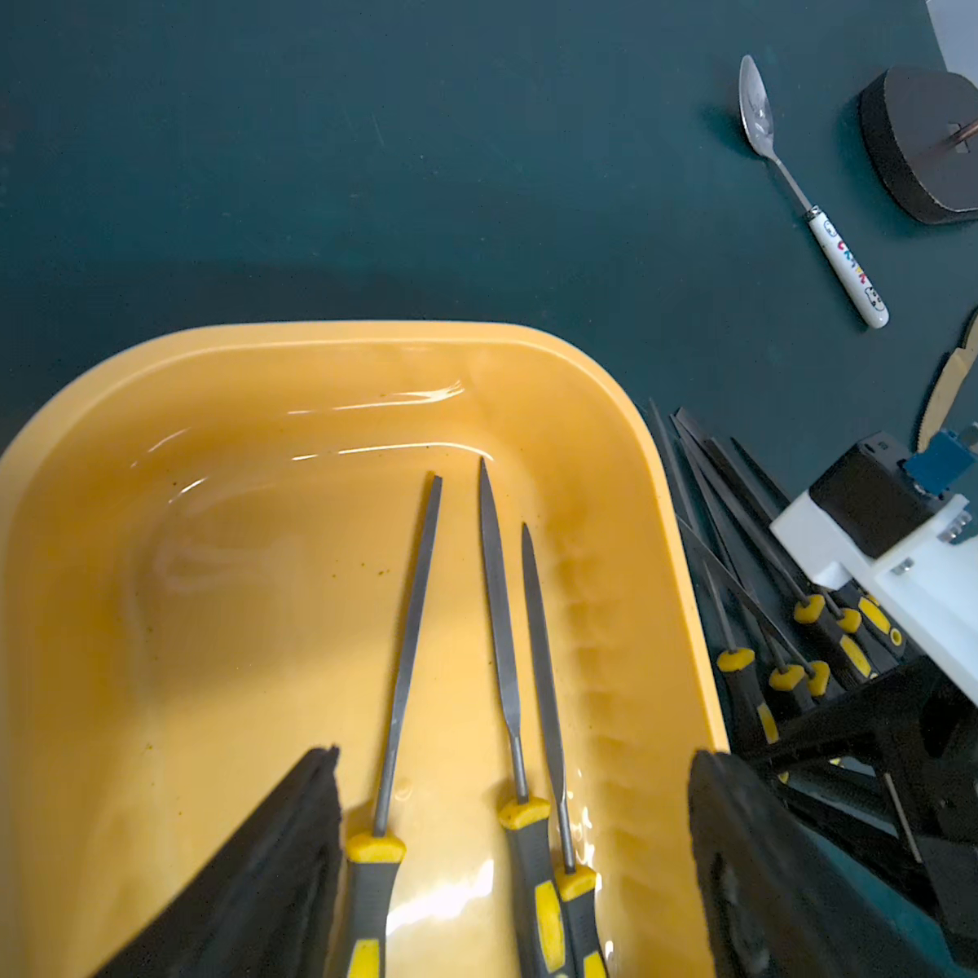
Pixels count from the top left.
Compared with the jaws, is the spoon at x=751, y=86 on the left or the right? Tell me briefly. -> Right for the spoon.
how far do the fingers have to go forward to get to the spoon
Round it. Answer in a sentence. -> It's 34 cm.
